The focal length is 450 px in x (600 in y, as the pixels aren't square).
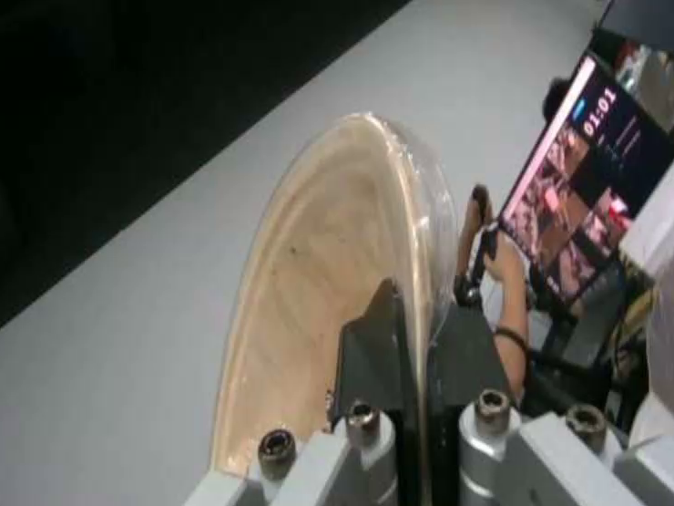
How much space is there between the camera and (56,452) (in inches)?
89.13

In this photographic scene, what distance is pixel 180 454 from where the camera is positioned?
2.329 metres

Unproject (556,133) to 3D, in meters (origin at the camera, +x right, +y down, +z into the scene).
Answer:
(0.657, -0.266, 1.281)

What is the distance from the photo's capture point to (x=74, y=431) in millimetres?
2314

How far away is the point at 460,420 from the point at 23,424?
2.790 metres

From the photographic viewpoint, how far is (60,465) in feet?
7.354

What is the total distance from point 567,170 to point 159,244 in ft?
7.835

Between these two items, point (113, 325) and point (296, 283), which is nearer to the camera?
point (296, 283)

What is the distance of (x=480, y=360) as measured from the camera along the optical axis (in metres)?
0.110

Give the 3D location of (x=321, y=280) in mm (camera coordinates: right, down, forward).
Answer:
(-6, 9, 195)

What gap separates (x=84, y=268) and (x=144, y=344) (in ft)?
1.631

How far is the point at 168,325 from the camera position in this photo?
103.45 inches

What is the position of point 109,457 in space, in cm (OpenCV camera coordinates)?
(-113.7, 77.3, 228.3)

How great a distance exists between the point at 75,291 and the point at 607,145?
268.6 cm

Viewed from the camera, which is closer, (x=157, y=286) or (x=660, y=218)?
(x=660, y=218)

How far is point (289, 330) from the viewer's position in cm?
21.2

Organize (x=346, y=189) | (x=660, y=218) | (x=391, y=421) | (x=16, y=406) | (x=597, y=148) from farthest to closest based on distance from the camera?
1. (x=16, y=406)
2. (x=597, y=148)
3. (x=660, y=218)
4. (x=346, y=189)
5. (x=391, y=421)

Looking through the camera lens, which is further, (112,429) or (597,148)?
(112,429)

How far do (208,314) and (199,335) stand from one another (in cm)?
10.7

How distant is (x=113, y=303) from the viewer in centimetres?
264.1

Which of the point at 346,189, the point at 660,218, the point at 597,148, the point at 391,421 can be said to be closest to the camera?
the point at 391,421

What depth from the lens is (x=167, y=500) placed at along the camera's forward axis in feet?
7.285

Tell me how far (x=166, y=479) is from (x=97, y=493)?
0.316 metres
